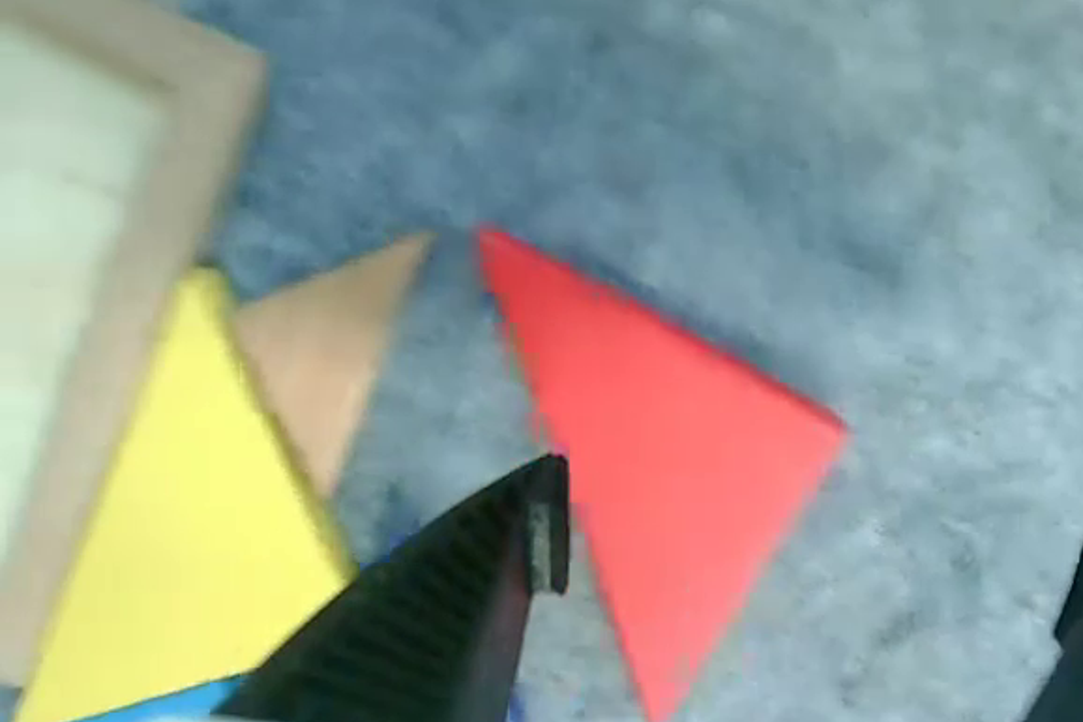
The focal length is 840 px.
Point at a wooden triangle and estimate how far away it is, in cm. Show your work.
Pixel: (313, 336)
Endpoints: (238, 311), (379, 366)
Size in pixels = √((379 − 238)² + (366 − 311)²) = 151 px
True size ≈ 2.3 cm
Distance = focal length × true size ÷ size in pixels = 840 × 2.3 ÷ 151 = 12.8 cm
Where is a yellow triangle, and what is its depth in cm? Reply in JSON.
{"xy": [210, 552], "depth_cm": 14.4}
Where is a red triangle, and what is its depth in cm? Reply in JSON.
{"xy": [697, 454], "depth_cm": 14.9}
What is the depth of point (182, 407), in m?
0.138
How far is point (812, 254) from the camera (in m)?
0.144
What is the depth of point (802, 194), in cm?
14.1
